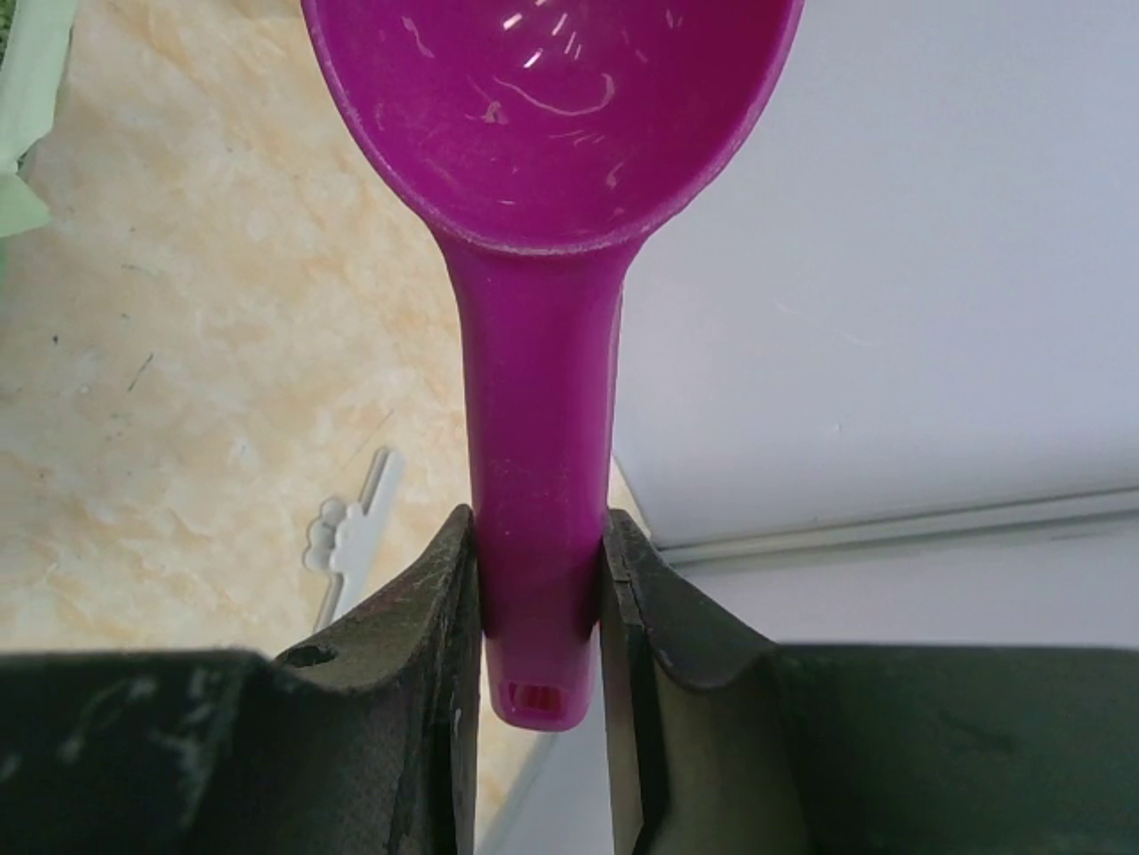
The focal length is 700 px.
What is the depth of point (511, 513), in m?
0.116
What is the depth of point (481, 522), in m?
0.120
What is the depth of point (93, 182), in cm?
35.6
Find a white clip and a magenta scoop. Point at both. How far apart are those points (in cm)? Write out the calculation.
White clip: pixel (346, 535), depth: about 42.7 cm
Magenta scoop: pixel (543, 129), depth: about 9.0 cm
Gap in the image plane: about 16.8 cm
Depth gap = 42.7 - 9.0 = 33.7 cm
Total distance = sqrt(gap in the image plane^2 + depth gap^2) = sqrt(16.8^2 + 33.7^2) = 37.7 cm
